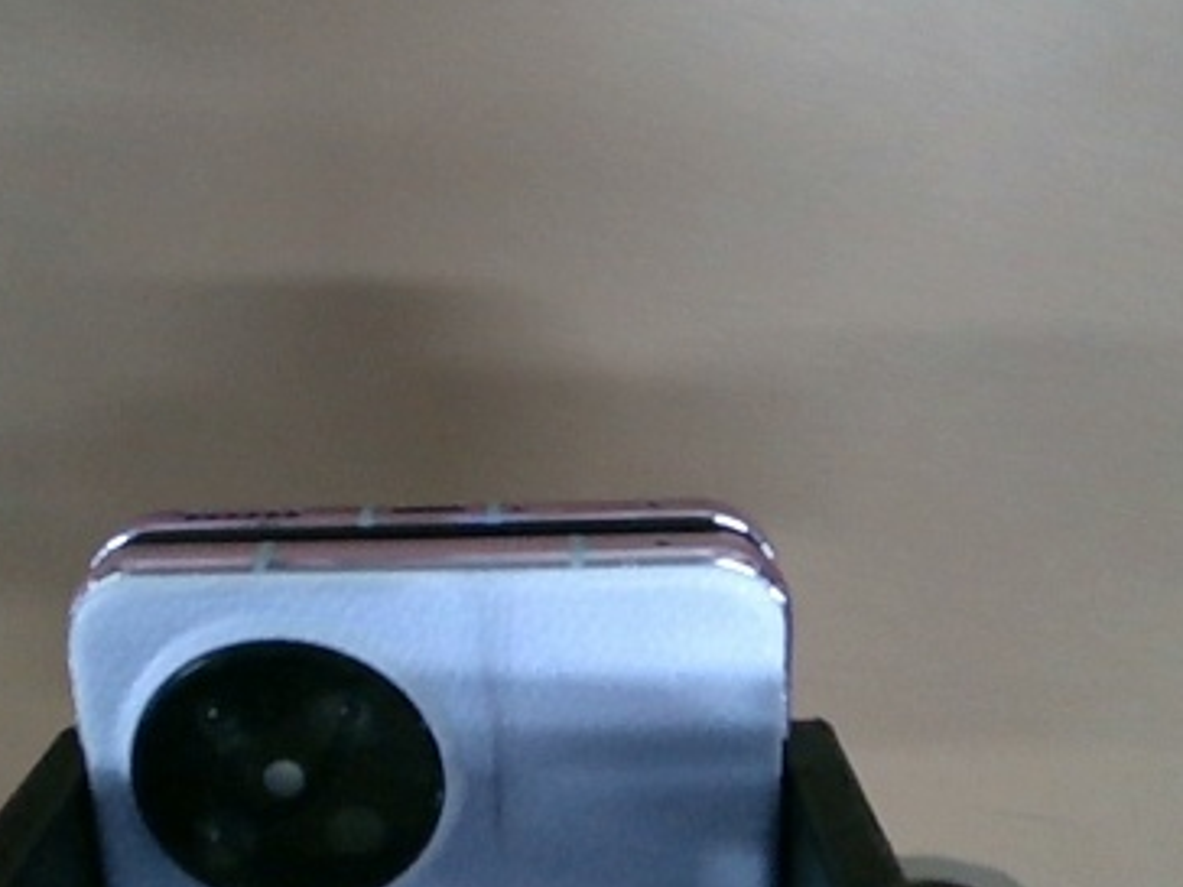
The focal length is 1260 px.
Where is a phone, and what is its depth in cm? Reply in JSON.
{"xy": [437, 804], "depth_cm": 12.9}
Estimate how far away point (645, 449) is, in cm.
24.6
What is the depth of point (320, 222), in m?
0.233
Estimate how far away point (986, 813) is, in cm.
26.9
